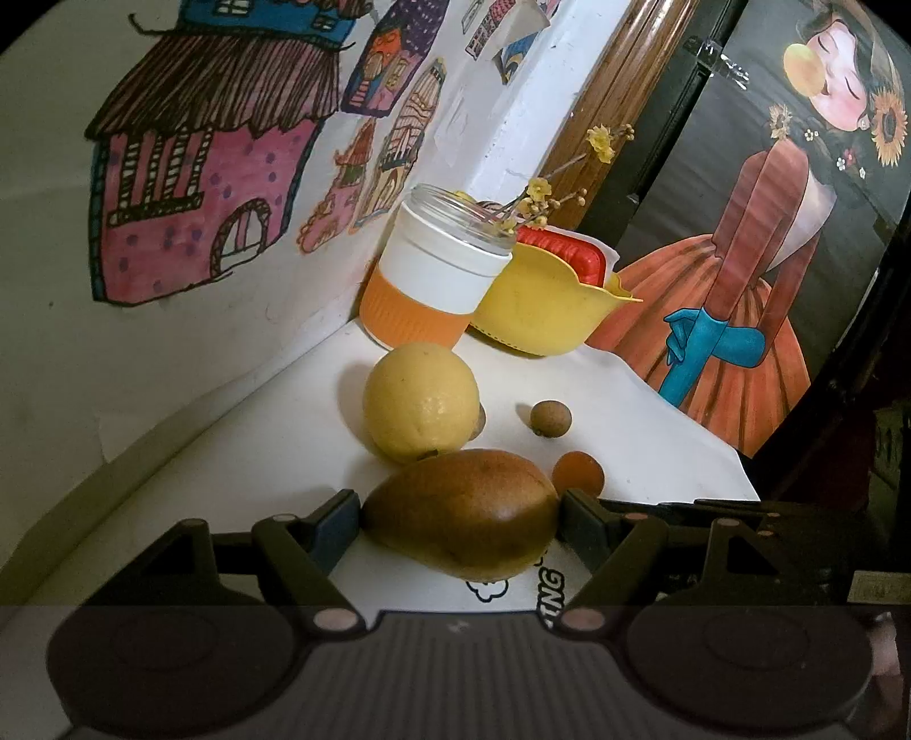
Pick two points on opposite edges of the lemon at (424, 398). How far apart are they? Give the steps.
Physical size: about 5.5 cm
Edge pixels: (363, 413), (477, 386)
Apparent size = sqrt((477 - 363)^2 + (413 - 386)^2) = 117 px
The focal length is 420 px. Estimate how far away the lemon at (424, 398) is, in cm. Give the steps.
Distance from the camera = focal length * physical size / apparent size = 420 * 5.5 / 117 = 19.7 cm
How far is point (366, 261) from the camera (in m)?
0.261
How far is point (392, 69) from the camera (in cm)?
12.1
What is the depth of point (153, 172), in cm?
6.5
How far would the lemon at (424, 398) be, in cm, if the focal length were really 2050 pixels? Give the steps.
Distance from the camera = focal length * physical size / apparent size = 2050 * 5.5 / 117 = 96.4 cm
